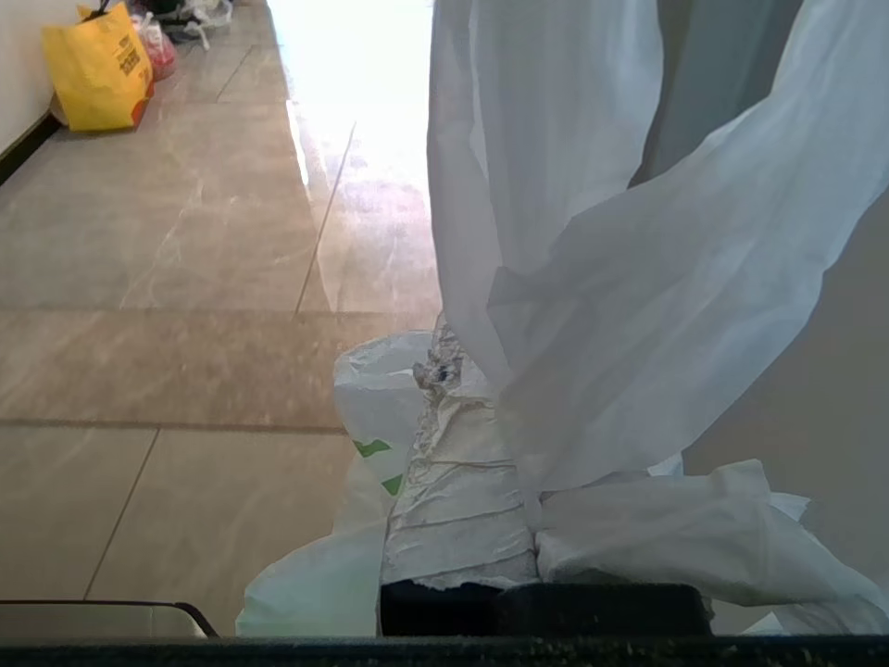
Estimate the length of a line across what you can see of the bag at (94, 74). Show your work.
Actual span ≈ 23.7 cm
Endpoints: (55, 87), (149, 58)
Span in the image = √((149 - 55)² + (87 - 58)²) = 98 px
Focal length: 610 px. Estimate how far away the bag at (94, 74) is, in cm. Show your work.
Depth = focal length · actual span / span in the image = 610 · 23.7 / 98 = 147.5 cm
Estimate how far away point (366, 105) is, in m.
1.611
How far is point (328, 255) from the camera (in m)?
1.169
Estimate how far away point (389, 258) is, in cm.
116.5
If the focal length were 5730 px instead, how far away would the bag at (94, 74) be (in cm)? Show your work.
Depth = focal length · actual span / span in the image = 5730 · 23.7 / 98 = 1385.7 cm
